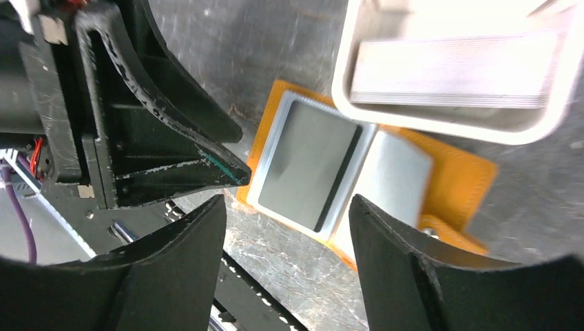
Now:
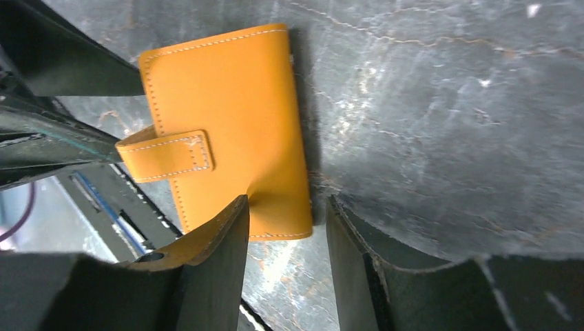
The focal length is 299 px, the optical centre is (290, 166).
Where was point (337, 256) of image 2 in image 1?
on the gripper
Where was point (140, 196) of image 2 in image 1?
[232, 269]
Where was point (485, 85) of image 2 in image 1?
out of view
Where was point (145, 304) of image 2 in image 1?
on the gripper
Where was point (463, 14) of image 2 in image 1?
out of view
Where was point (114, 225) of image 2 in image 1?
hidden
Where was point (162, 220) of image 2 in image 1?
[263, 297]
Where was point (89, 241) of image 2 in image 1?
hidden
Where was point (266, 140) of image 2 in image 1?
hidden
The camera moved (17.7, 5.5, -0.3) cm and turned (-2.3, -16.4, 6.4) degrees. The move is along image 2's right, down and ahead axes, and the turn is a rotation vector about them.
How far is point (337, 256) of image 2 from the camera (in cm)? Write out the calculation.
Same point in image 1: it moves with the camera, so can't triangulate
Estimated depth ~ 10.4 cm
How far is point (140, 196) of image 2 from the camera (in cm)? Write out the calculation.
Same point in image 1: (232, 269)
Lens distortion: small
Without the rotation = (232, 269) rotated by (2.3, 16.4, -6.4) degrees = (329, 256)
Disparity in x = 329 - 140 = 189 px
Pixels from centre = 329 - 290 = 39 px
Depth = (focal length * move right - pixels from centre * move ahead) / disparity = (299 * 17.7 - 39 * (-0.3)) / 189 = (5292.3 - (-11.7)) / 189 = 5304 / 189 = 28.1 cm
